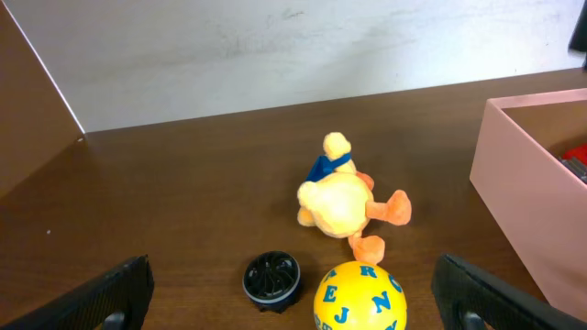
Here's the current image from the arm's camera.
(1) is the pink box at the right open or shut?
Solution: open at the top
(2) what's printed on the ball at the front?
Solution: It has dark blue letters scattered over a yellow surface.
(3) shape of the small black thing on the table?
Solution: round
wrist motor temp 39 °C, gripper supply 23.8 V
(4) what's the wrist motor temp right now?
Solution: The wrist motor is at 39 °C.
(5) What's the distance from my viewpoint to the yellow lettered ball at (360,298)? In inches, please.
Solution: Close to 8.1 inches.
